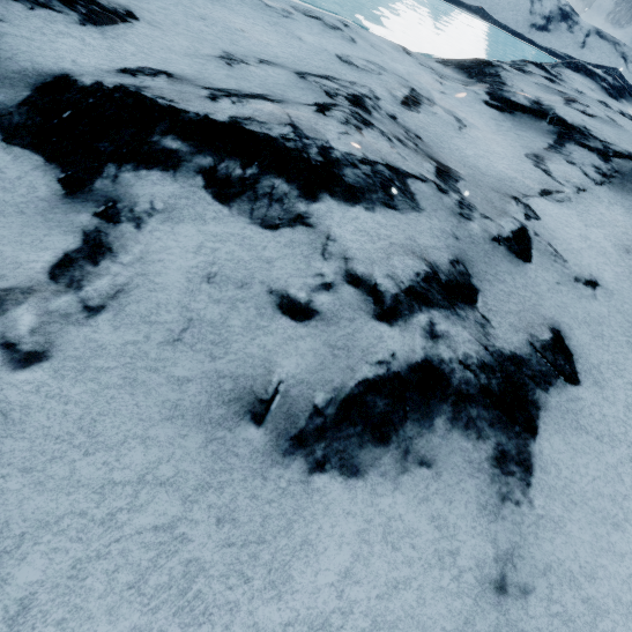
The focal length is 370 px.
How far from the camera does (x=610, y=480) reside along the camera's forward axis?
8.11ft

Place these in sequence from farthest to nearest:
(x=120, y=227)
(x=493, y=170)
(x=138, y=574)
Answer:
(x=493, y=170), (x=120, y=227), (x=138, y=574)

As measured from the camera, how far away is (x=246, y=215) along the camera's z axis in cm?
265

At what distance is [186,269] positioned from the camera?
7.41 feet

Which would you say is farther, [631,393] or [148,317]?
[631,393]

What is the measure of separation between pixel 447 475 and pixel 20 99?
3.90 metres

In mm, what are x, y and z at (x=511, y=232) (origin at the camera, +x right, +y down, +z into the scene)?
(2139, -899, 3985)

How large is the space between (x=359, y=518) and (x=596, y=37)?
43.6 m

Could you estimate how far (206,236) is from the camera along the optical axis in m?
2.45

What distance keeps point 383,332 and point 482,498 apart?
1.14m

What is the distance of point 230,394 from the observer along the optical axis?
1906mm

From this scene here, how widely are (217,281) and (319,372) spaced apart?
824mm

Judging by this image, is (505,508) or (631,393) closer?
(505,508)

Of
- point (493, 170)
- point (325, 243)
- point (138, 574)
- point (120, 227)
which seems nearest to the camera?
point (138, 574)

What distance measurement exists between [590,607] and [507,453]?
85 cm

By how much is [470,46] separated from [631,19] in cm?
4856

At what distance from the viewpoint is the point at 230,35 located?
18.2 ft

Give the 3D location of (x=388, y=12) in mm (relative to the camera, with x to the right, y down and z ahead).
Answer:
(3234, -13238, 16689)

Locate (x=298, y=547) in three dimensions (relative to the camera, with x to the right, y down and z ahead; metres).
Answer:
(-0.07, 1.04, 1.61)

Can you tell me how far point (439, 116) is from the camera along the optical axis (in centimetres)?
629

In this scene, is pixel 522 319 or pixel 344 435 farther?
pixel 522 319

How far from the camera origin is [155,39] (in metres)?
4.20

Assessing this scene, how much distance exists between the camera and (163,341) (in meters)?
1.96
